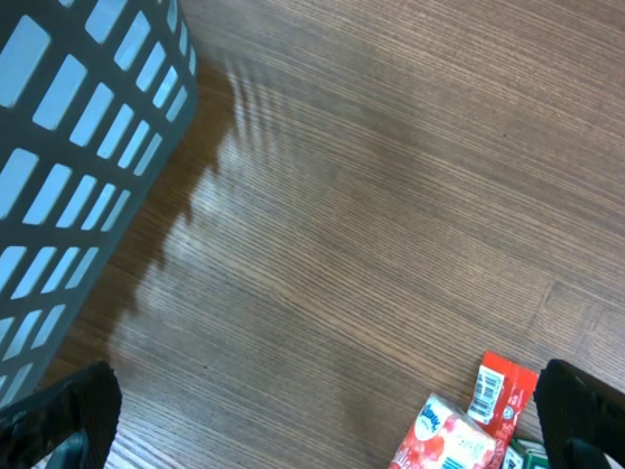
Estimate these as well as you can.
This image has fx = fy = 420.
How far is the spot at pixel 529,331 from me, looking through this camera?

about 0.273 m

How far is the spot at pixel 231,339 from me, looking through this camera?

about 0.282 m

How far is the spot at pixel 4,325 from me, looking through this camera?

about 0.191 m

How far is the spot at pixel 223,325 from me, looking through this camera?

about 0.284 m

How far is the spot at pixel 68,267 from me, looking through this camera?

about 0.221 m

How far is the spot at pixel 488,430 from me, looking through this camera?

about 0.259 m

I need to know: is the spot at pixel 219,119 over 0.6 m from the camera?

no

